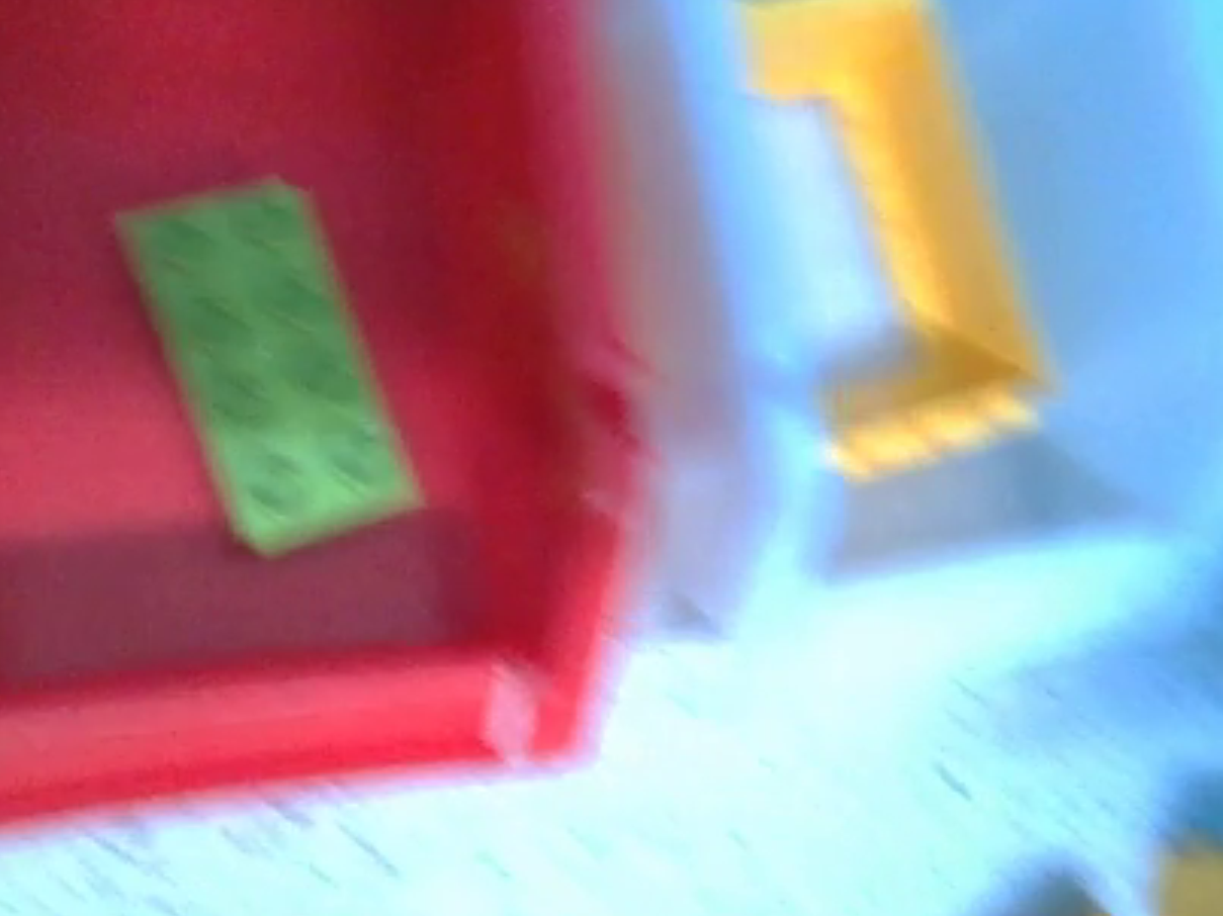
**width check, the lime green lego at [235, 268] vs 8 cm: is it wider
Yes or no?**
No.

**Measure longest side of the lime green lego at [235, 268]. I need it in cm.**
6.6 cm.

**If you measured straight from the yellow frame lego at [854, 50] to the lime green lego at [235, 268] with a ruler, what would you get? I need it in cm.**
14.7 cm.

